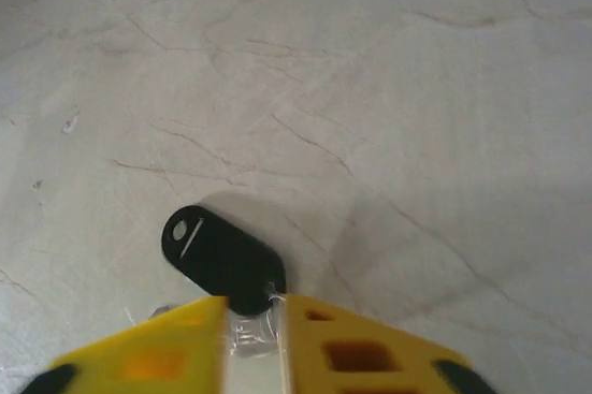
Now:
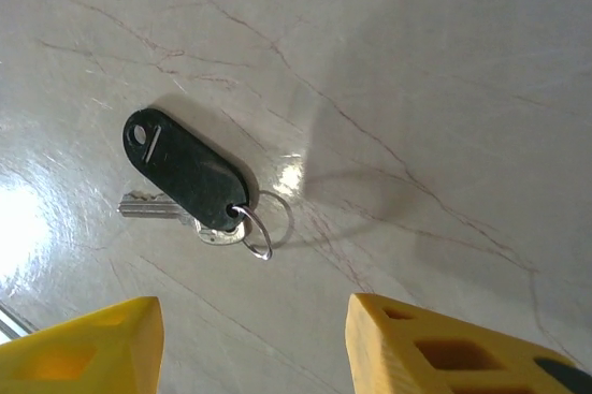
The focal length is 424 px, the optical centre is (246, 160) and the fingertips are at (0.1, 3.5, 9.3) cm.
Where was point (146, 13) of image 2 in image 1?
[227, 137]
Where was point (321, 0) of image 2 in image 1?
[382, 127]
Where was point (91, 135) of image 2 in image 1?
[138, 248]
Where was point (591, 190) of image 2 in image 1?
out of view
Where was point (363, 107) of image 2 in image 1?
[420, 206]
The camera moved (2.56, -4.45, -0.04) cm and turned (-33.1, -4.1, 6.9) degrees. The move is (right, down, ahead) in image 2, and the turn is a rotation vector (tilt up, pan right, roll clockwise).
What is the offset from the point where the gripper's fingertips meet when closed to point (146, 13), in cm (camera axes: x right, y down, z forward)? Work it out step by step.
Match in image 1: (227, 137)
Lens distortion: small
With the camera's turn undone = (227, 137) rotated by (33.1, 4.1, -6.9) degrees = (237, -148)
Shift in y = -148 - 13 = -161 px
Pixels from centre = -148 - 160 = -308 px
Depth = (focal length × move down - pixels from centre × move ahead) / shift = (424 × (-4.45) - (-308) × (-0.04)) / (-161) = (-1886.8 - 12.32) / (-161) = -1899.12 / (-161) = 11.8 cm
Right of the camera = (x - centre x) × depth / focal length = (146 - 246) × 11.8 / 424 = -2.8 cm
Down from the camera = (y - centre y) × depth / focal length = (13 - 160) × 11.8 / 424 = -4.1 cm
From the fingertips = (right, down, depth) - fingertips = (-2.8, -4.1, 11.8) - (0.1, 3.5, 9.3) = (-2.9, -7.6, 2.5) cm
Would closing now pinch that exact spot? no
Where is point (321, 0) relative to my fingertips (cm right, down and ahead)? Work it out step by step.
Match in image 1: (382, 127)
Lens distortion: small
With the camera's turn undone = (382, 127) rotated by (33.1, 4.1, -6.9) degrees = (436, -198)
Shift in y = -198 - 0 = -198 px
Pixels from centre = -198 - 160 = -358 px
Depth = (focal length × move down - pixels from centre × move ahead) / shift = (424 × (-4.45) - (-358) × (-0.04)) / (-198) = (-1886.8 - 14.32) / (-198) = -1901.12 / (-198) = 9.6 cm
Right of the camera = (x - centre x) × depth / focal length = (321 - 246) × 9.6 / 424 = 1.7 cm
Down from the camera = (y - centre y) × depth / focal length = (0 - 160) × 9.6 / 424 = -3.6 cm
From the fingertips = (right, down, depth) - fingertips = (1.7, -3.6, 9.6) - (0.1, 3.5, 9.3) = (1.6, -7.1, 0.3) cm
Would closing now pinch that exact spot? no
